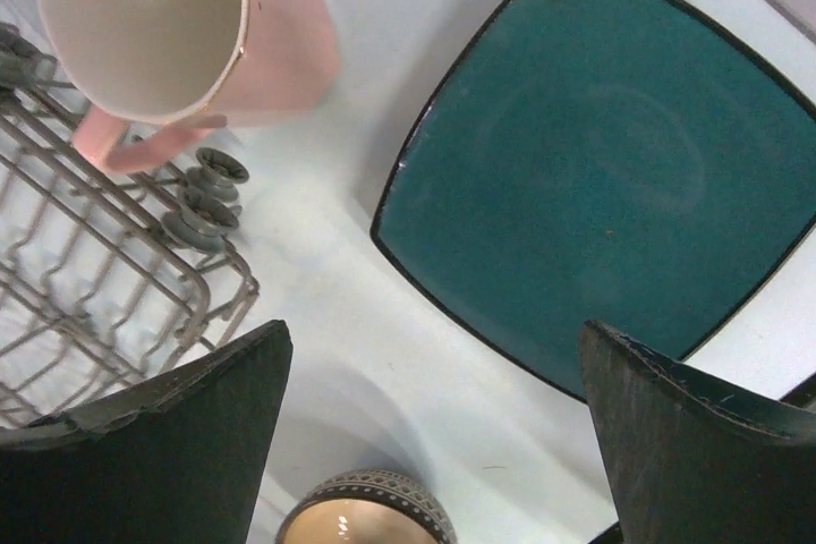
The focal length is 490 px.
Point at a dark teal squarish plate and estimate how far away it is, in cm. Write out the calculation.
Pixel: (625, 169)
Edges: (480, 338), (723, 29)
Size in the image = sqrt((723 - 480)**2 + (338 - 29)**2) = 393 px
Actual size ~ 18.9 cm
Depth = focal length * actual size / size in the image = 490 * 18.9 / 393 = 23.6 cm
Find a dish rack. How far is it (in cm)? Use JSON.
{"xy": [103, 288], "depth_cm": 33.5}
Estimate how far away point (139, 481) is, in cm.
7.5
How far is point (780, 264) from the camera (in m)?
0.237
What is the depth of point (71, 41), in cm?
17.3
